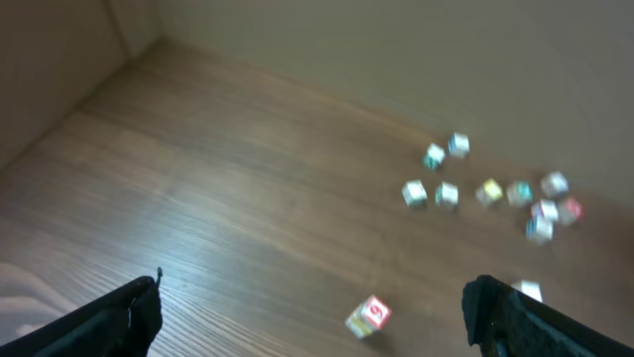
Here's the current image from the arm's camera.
Q: Jaw opening for the cube at (369, 317)? Reply in plain English.
A: Around 3.8 cm across.
